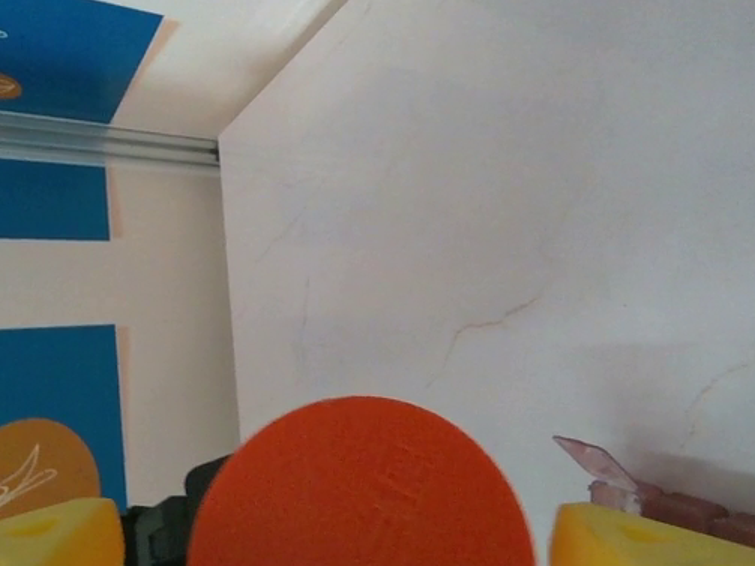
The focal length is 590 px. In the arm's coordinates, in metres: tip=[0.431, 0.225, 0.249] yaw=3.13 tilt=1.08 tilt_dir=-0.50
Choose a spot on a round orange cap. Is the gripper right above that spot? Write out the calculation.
Round orange cap: pixel (360, 544)
Where the gripper would land: (335, 529)
Offset right in the image ≈ 0.018 m
Offset up in the image ≈ 0.005 m, ignoring height (the point only appears below the landing spot because of the viewpoint)
Image right, in the arm's axes = (cos(yaw), sin(yaw)) = (cos(3.13), sin(3.13)) = (-1.000, 0.012)
Image up, in the arm's axes = (-sin(yaw), cos(yaw)) = (-0.012, -1.000)
Move = offset right × image right + offset up × image up = 0.018 × (-1.000, 0.012) + 0.005 × (-0.012, -1.000) = (-0.018, -0.005) m
New position = tip + move = (0.431, 0.225) + (-0.018, -0.005) = (0.413, 0.220) m
Length of the move = √((-0.018)² + (-0.005)²) = 0.019 m
Lined up (within 0.02 m)? 0.019 < 0.02, so yes
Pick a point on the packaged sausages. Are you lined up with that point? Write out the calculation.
Packaged sausages: pixel (713, 521)
Where the gripper would land: (335, 529)
Offset right in the image ≈ -0.046 m, ignoring height (the point only appears right of the landing spot because of the viewpoint)
Offset up in the image ≈ -0.058 m
Image right, in the arm's axes = (cos(yaw), sin(yaw)) = (cos(3.13), sin(3.13)) = (-1.000, 0.012)
Image up, in the arm's axes = (-sin(yaw), cos(yaw)) = (-0.012, -1.000)
Move = offset right × image right + offset up × image up = -0.046 × (-1.000, 0.012) + (-0.058) × (-0.012, -1.000) = (0.047, 0.057) m
New position = tip + move = (0.431, 0.225) + (0.047, 0.057) = (0.478, 0.282) m
Length of the move = √(0.047² + 0.057²) = 0.074 m
Lined up (within 0.02 m)? 0.074 ≥ 0.02, so no
